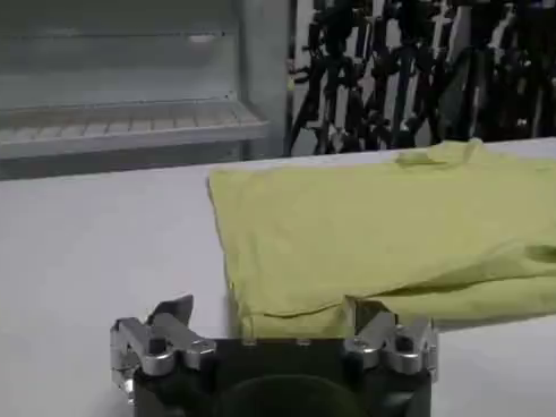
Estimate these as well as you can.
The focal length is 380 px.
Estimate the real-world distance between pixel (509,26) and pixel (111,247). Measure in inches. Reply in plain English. From pixel (509,26) to pixel (111,247) it is 58.2in.
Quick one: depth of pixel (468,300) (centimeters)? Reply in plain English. Seen from the camera, pixel (468,300) lies at a depth of 27.4cm.
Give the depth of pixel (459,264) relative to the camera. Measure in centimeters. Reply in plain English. The camera sees pixel (459,264) at a depth of 31.0cm.
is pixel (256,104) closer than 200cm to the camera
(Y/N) Y
